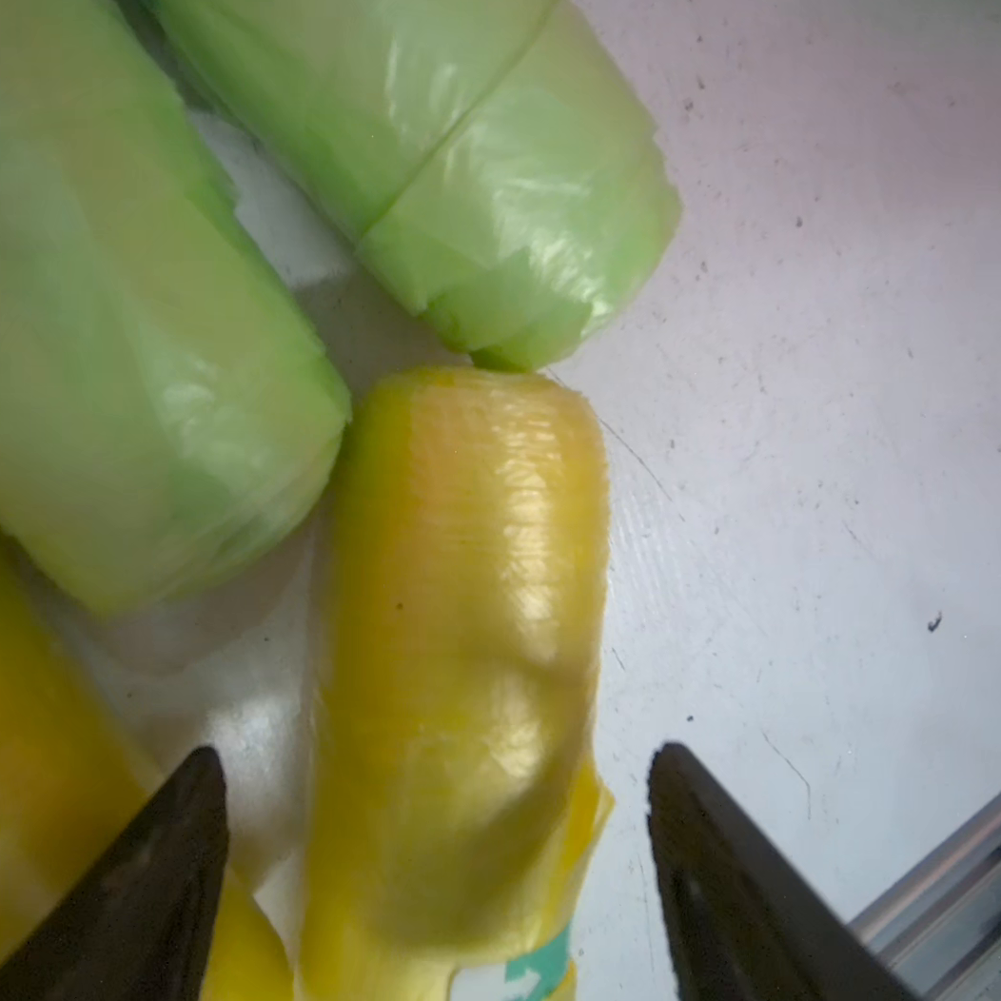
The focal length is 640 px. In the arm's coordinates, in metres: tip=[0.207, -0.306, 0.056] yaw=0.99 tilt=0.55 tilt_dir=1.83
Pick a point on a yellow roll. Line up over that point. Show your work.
Yellow roll: at (461, 802)
Spot straight below the gripper: (430, 787)
Error right in the image ≈ 0.004 m
Error up in the image ≈ -0.003 m
Image right, in the arm's axes = (cos(yaw), sin(yaw)) = (cos(0.99), sin(0.99)) = (0.549, 0.836)
Image up, in the arm's axes = (-sin(yaw), cos(yaw)) = (-0.836, 0.549)
Move = error right × image right + error up × image up = 0.004 × (0.549, 0.836) + (-0.003) × (-0.836, 0.549) = (0.005, 0.002) m
Goal = tip + move = (0.207, -0.306) + (0.005, 0.002) = (0.212, -0.304) m
Length of the move = √(0.005² + 0.002²) = 0.005 m
Lined up before the move (within 0.02 m)? 0.005 < 0.02, so yes
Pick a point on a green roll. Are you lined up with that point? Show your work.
Green roll: at (366, 13)
Spot straight below the gripper: (430, 787)
Error right in the image ≈ -0.011 m
Error up in the image ≈ 0.100 m
Image right, in the arm's axes = (cos(yaw), sin(yaw)) = (cos(0.99), sin(0.99)) = (0.549, 0.836)
Image up, in the arm's axes = (-sin(yaw), cos(yaw)) = (-0.836, 0.549)
Move = error right × image right + error up × image up = -0.011 × (0.549, 0.836) + 0.100 × (-0.836, 0.549) = (-0.090, 0.046) m
Goal = tip + move = (0.207, -0.306) + (-0.090, 0.046) = (0.117, -0.260) m
Length of the move = √((-0.090)² + 0.046²) = 0.101 m
Lined up (within 0.02 m)? 0.101 ≥ 0.02, so no
